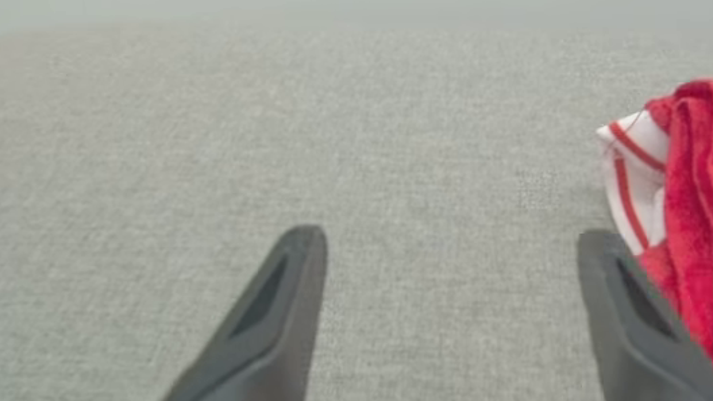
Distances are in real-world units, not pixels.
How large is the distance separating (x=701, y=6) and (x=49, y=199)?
644 mm

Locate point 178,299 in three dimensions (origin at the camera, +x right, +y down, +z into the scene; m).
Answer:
(-0.055, 0.031, 0.226)

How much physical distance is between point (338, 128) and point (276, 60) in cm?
9.7

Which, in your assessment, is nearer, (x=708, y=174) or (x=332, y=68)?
(x=708, y=174)

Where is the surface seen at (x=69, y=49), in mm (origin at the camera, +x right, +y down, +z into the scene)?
(-170, -92, 433)

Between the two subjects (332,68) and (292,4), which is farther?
(292,4)

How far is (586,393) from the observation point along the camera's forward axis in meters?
0.177

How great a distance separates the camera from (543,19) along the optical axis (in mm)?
697

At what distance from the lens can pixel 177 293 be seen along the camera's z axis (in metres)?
0.228

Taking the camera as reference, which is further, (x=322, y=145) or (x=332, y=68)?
(x=332, y=68)

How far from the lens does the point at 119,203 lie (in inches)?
10.74

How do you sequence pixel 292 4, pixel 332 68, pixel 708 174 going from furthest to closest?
pixel 292 4, pixel 332 68, pixel 708 174

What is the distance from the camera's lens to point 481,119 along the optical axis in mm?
300

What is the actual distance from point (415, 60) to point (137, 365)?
0.744ft

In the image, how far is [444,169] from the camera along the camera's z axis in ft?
0.883

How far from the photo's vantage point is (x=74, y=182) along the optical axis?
291 millimetres

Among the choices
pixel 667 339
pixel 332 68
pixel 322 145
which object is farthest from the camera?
pixel 332 68

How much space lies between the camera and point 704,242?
0.558 feet

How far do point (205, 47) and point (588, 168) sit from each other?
0.813ft

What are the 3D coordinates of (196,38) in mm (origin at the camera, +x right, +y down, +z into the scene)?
(-94, -100, 425)

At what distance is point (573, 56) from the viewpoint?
0.362 metres

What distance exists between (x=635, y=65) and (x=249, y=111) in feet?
0.665

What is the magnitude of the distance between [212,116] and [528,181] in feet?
0.504
